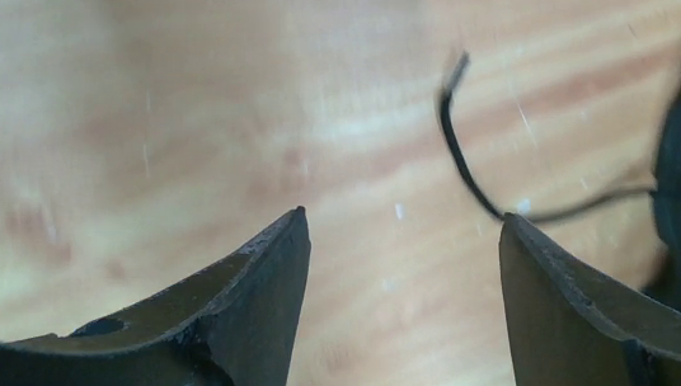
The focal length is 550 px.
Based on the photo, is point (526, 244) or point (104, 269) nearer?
point (526, 244)

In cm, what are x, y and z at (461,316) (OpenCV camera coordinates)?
(6.6, 6.7, 29.4)

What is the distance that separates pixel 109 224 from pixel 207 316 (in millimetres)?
144

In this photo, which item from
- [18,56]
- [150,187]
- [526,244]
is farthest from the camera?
[150,187]

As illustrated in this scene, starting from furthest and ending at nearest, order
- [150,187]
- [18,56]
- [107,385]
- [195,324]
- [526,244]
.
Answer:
[150,187], [18,56], [526,244], [195,324], [107,385]

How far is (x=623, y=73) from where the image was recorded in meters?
0.255

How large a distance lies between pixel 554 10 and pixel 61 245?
0.711 ft

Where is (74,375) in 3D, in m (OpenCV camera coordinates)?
(-0.021, 0.015, 0.048)

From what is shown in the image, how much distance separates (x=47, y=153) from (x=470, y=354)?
232 mm

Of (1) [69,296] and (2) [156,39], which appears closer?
(2) [156,39]

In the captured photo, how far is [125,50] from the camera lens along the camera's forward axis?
0.610 ft

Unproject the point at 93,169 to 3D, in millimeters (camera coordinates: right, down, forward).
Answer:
(-84, -9, 201)

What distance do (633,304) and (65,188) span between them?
0.184 metres

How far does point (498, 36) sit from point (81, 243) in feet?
0.595

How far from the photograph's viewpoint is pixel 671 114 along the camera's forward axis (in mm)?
268

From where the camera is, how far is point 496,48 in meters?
0.227

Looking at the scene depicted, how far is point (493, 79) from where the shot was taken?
0.234 meters

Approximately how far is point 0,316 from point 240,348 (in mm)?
164

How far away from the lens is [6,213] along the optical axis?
0.199m

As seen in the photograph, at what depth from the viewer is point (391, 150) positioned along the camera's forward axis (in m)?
0.234

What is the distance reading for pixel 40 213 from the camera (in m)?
0.203

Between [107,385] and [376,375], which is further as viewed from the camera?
[376,375]

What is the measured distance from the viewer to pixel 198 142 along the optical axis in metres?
0.208
